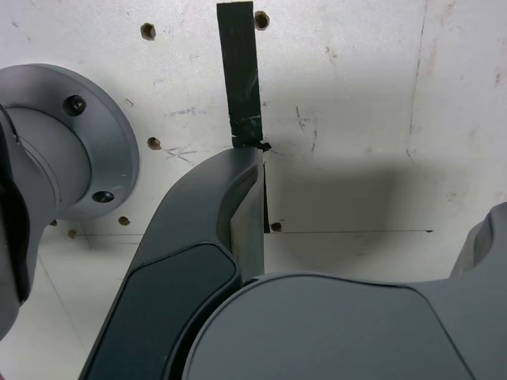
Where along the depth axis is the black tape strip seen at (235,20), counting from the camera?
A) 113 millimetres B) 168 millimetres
B
